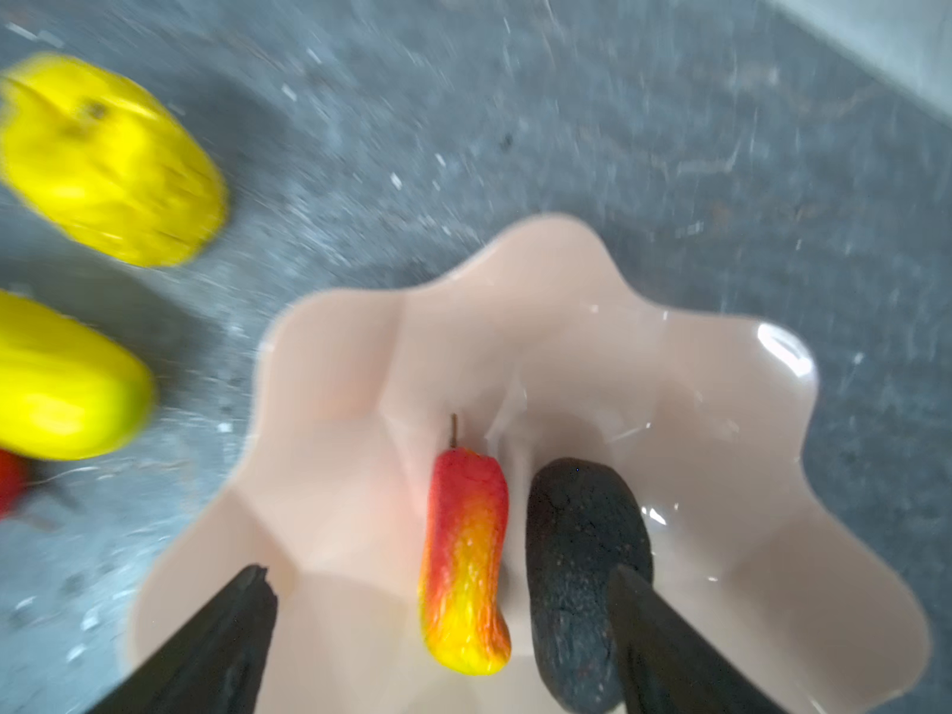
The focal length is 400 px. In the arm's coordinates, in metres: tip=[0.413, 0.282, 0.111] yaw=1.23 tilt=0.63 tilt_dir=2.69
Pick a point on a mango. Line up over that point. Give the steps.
Mango: pixel (466, 556)
Where the gripper would land: (431, 518)
Error right in the image ≈ 0.013 m
Error up in the image ≈ -0.011 m
Image right, in the arm's axes = (cos(yaw), sin(yaw)) = (cos(1.23), sin(1.23)) = (0.334, 0.942)
Image up, in the arm's axes = (-sin(yaw), cos(yaw)) = (-0.942, 0.334)
Move = error right · image right + error up · image up = 0.013 · (0.334, 0.942) + (-0.011) · (-0.942, 0.334) = (0.015, 0.009) m
Goal = tip + move = (0.413, 0.282) + (0.015, 0.009) = (0.428, 0.291) m
Length of the move = √(0.015² + 0.009²) = 0.017 m
Lined up to begin with (within 0.02 m)? 0.017 < 0.02, so yes
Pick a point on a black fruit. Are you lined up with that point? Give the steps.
Black fruit: pixel (579, 556)
Where the gripper would land: (431, 518)
Error right in the image ≈ 0.053 m
Error up in the image ≈ -0.010 m
Image right, in the arm's axes = (cos(yaw), sin(yaw)) = (cos(1.23), sin(1.23)) = (0.334, 0.942)
Image up, in the arm's axes = (-sin(yaw), cos(yaw)) = (-0.942, 0.334)
Move = error right · image right + error up · image up = 0.053 · (0.334, 0.942) + (-0.010) · (-0.942, 0.334) = (0.027, 0.047) m
Goal = tip + move = (0.413, 0.282) + (0.027, 0.047) = (0.440, 0.329) m
Length of the move = √(0.027² + 0.047²) = 0.054 m
Lined up (within 0.02 m)? 0.054 ≥ 0.02, so no
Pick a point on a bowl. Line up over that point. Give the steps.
Bowl: pixel (729, 433)
Where the gripper would land: (431, 518)
Error right in the image ≈ 0.121 m
Error up in the image ≈ 0.031 m
Image right, in the arm's axes = (cos(yaw), sin(yaw)) = (cos(1.23), sin(1.23)) = (0.334, 0.942)
Image up, in the arm's axes = (-sin(yaw), cos(yaw)) = (-0.942, 0.334)
Move = error right · image right + error up · image up = 0.121 · (0.334, 0.942) + 0.031 · (-0.942, 0.334) = (0.011, 0.124) m
Goal = tip + move = (0.413, 0.282) + (0.011, 0.124) = (0.424, 0.406) m
Length of the move = √(0.011² + 0.124²) = 0.124 m
Lined up to begin with (within 0.02 m)? 0.124 ≥ 0.02, so no
